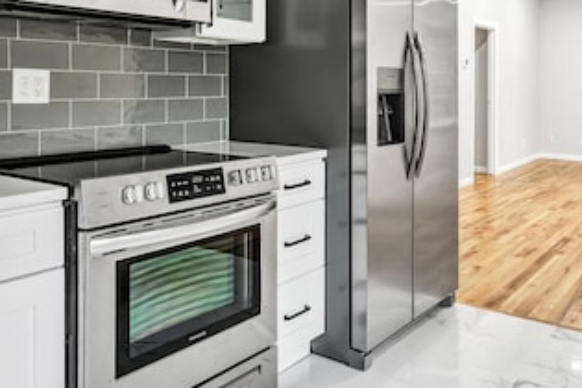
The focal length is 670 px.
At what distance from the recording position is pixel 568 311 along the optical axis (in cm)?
339

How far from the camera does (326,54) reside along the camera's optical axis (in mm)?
2702

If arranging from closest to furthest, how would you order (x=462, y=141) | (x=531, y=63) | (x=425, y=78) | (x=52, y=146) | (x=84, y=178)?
1. (x=84, y=178)
2. (x=52, y=146)
3. (x=425, y=78)
4. (x=462, y=141)
5. (x=531, y=63)

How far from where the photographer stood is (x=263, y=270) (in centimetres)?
233

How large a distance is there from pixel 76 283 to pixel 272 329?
821 mm

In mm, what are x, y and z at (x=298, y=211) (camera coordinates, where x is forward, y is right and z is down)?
(2612, 33, 66)

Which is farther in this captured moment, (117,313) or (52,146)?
(52,146)

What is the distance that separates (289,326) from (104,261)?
100 centimetres

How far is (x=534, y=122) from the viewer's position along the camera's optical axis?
1003 centimetres

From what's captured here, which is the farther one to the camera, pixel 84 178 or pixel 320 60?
pixel 320 60

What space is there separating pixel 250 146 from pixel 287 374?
3.06 ft

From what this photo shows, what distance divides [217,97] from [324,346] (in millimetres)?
1201

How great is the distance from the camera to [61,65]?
2.41 m

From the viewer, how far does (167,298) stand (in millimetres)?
2014

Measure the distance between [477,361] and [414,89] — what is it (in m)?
1.19

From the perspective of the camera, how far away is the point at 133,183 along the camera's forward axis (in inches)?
72.8

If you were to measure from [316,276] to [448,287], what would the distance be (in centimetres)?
91

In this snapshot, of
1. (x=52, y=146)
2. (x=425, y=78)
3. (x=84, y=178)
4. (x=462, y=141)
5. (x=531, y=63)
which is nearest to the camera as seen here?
(x=84, y=178)

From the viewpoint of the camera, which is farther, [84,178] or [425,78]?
[425,78]

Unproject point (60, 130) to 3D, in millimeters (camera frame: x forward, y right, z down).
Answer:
(2432, -814, -230)

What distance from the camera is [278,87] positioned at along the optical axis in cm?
288

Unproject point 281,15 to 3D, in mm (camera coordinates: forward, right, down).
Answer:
(2822, -37, -764)

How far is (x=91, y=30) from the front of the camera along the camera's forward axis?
2.48 meters
